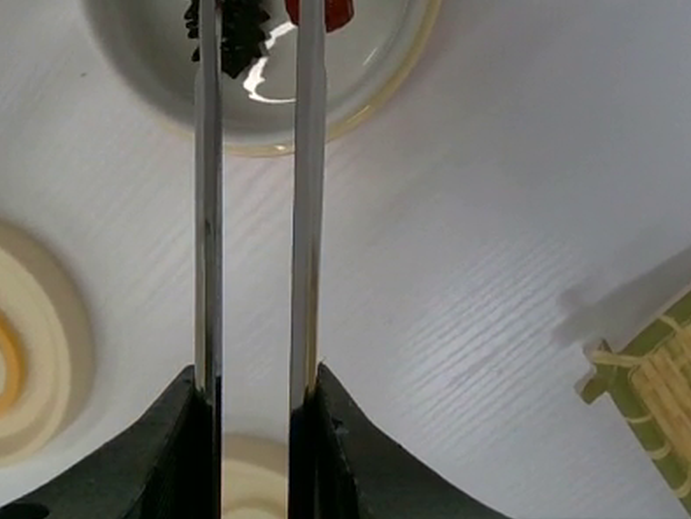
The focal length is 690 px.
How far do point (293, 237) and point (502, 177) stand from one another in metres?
0.081

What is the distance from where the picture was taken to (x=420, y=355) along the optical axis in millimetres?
277

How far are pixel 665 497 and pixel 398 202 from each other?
15.7 centimetres

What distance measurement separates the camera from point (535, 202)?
0.850 ft

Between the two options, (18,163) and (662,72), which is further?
(18,163)

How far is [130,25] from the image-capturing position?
0.728ft

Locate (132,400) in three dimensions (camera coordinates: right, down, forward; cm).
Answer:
(-9.5, 6.3, 29.7)

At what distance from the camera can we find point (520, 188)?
10.18 inches

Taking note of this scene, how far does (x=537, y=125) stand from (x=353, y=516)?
7.99 inches

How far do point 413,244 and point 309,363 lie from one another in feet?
0.204

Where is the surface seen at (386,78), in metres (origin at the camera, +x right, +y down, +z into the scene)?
(0.012, -0.054, 0.208)

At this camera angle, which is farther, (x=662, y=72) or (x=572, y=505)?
(x=572, y=505)

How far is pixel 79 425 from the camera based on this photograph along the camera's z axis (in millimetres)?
303

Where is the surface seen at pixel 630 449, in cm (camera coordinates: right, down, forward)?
(11.1, 7.4, 27.7)

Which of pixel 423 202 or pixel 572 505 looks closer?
pixel 423 202

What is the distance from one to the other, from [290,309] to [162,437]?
18.1 centimetres

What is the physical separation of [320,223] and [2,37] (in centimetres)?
14.8

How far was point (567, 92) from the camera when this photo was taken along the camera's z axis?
24.9cm

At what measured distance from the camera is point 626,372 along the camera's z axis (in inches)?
9.67

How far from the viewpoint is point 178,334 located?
0.287 metres

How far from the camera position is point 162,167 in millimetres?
270
